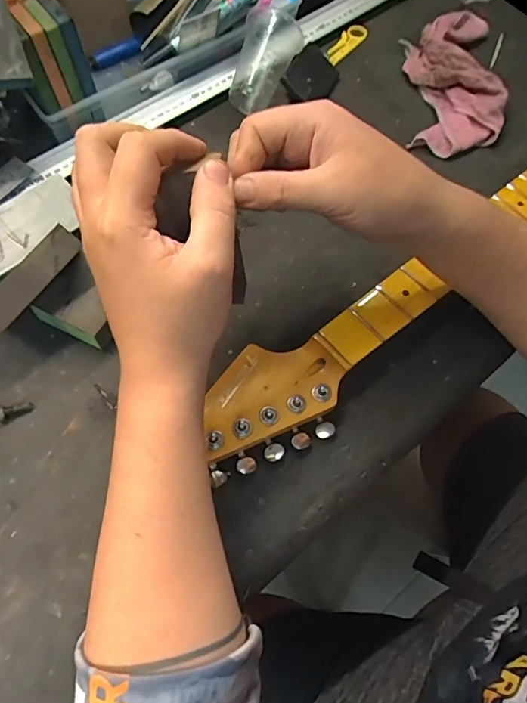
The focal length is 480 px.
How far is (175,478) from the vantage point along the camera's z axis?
0.938 feet

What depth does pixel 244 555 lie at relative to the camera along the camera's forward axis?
0.368m

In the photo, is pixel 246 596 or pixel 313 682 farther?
pixel 313 682

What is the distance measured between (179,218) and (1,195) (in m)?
0.279

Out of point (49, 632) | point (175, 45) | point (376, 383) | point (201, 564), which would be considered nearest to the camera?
point (201, 564)

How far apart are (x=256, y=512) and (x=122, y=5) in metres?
0.566

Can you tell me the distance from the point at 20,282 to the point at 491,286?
36.5cm

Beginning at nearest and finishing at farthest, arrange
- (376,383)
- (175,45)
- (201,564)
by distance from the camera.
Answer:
(201,564)
(376,383)
(175,45)

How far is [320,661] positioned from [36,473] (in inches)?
15.56

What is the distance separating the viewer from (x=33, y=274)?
0.383 meters

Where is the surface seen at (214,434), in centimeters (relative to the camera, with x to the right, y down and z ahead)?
(-3.8, 6.4, 37.0)

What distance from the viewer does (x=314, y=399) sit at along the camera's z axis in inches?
15.49

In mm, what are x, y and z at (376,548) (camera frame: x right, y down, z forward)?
(258, 452, 1097)

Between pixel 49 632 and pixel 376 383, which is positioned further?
pixel 376 383

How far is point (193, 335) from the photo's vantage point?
0.274 meters

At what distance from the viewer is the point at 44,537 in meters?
0.368

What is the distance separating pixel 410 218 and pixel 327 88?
40.4 cm

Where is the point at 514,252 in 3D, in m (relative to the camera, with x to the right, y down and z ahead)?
(0.182, -0.072, 0.347)

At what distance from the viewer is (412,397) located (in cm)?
42.6

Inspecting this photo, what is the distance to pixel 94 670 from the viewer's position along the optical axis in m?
0.265

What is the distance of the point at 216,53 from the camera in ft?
1.783

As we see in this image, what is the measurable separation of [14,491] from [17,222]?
0.250m

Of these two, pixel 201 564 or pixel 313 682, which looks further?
pixel 313 682
